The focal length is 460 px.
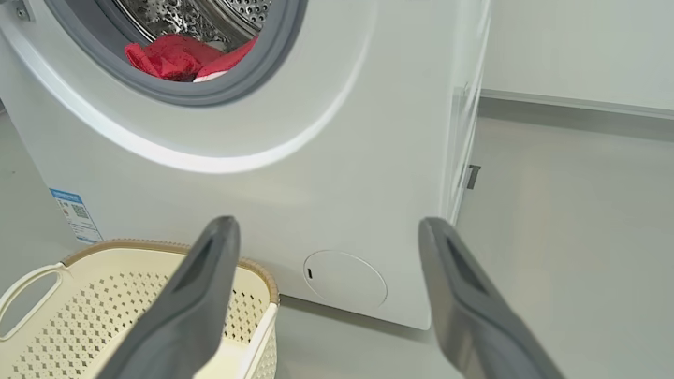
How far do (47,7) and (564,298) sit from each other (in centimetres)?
71.1

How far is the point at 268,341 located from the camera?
0.416 m

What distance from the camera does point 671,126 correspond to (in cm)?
98.5

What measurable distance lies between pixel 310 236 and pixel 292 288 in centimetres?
9.9

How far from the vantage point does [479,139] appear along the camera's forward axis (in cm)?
98.4

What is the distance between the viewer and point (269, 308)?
43.4 centimetres

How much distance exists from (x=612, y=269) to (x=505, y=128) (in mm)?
449

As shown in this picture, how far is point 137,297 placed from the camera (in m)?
0.575

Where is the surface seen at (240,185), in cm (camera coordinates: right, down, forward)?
(-11.1, -0.4, 51.7)

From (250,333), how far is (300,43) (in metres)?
0.335

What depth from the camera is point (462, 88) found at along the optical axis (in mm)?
450

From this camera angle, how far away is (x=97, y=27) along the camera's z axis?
1.657 feet

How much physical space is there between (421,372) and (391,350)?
0.046 meters

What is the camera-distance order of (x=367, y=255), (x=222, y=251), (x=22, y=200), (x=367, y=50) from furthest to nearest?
(x=22, y=200) > (x=367, y=255) > (x=367, y=50) > (x=222, y=251)

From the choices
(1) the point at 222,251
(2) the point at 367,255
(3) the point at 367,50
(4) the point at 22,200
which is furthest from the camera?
(4) the point at 22,200

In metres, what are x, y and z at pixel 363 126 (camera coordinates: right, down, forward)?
(0.023, -0.057, 0.429)

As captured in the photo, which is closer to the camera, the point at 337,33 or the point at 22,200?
the point at 337,33

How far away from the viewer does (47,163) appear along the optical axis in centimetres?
62.5

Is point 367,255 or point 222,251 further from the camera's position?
point 367,255

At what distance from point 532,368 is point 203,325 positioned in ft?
0.185

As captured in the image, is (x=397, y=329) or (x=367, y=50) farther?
(x=397, y=329)

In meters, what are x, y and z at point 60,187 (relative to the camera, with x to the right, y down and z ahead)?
(-0.404, -0.004, 0.645)

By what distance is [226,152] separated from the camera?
0.513m
